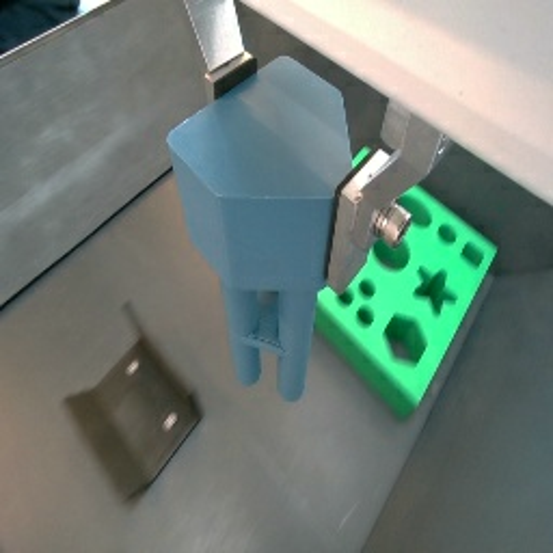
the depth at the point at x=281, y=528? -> Depth: 37.2 centimetres.
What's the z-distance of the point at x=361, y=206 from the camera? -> Somewhere near 10.5 centimetres.
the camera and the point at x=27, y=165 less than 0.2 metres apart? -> No
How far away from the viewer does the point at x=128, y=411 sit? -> 41.3 centimetres from the camera.
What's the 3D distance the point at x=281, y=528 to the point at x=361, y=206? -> About 35.1 centimetres apart.
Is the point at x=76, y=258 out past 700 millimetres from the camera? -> No
